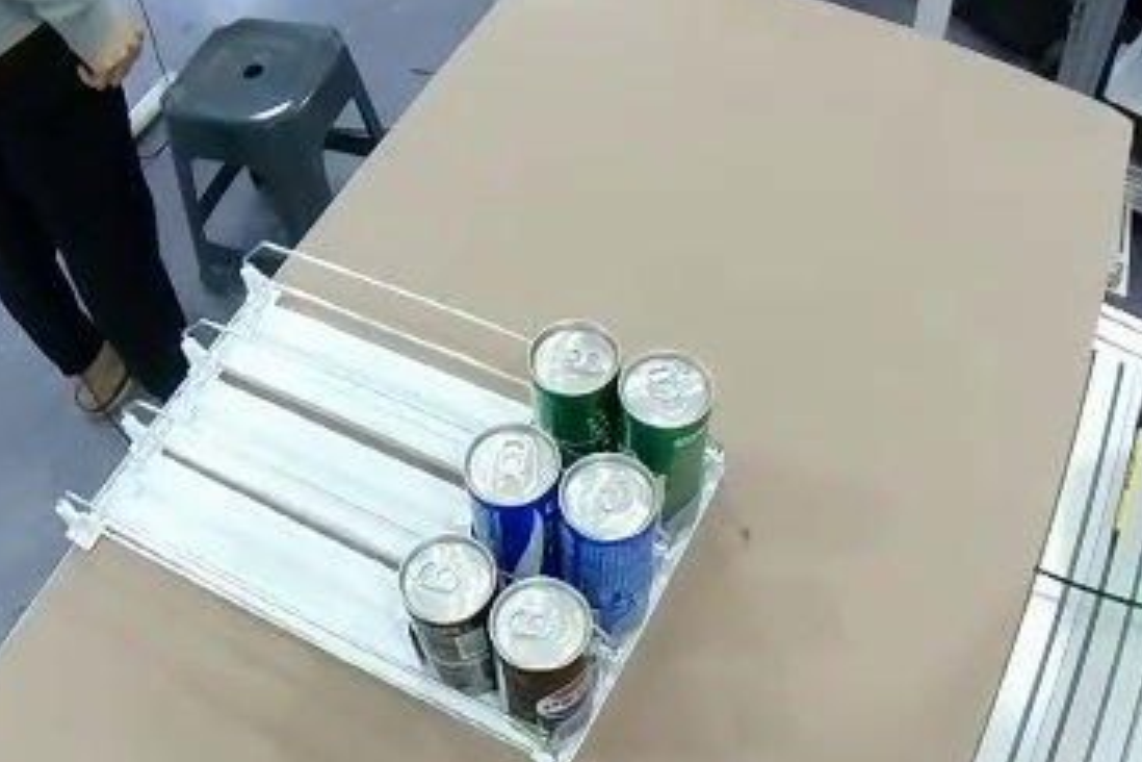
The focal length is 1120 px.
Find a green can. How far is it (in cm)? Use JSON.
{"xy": [663, 385], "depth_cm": 59.6}
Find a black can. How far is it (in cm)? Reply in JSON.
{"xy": [538, 626], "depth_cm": 56.0}
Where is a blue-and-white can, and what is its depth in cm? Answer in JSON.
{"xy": [510, 460], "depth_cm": 58.5}
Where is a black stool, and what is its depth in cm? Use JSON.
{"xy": [254, 104], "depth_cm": 164.4}
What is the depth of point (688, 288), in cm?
79.5
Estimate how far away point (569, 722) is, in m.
0.618
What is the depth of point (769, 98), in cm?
87.8
